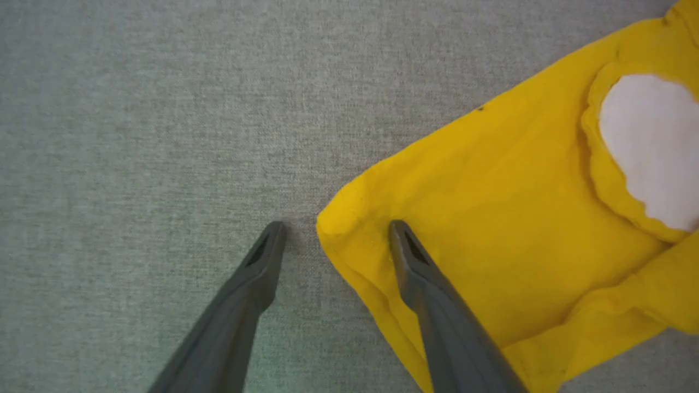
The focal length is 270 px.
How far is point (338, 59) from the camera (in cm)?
11.6
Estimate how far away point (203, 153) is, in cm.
10.6
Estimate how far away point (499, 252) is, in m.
0.10
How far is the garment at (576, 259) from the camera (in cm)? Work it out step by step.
Real size ≈ 10.9 cm
Opposite edges: (497, 96), (621, 352)
Size in the image = √((621 - 497)² + (352 - 96)²) = 284 px
Depth = focal length × real size / size in the image = 270 × 10.9 / 284 = 10.4 cm
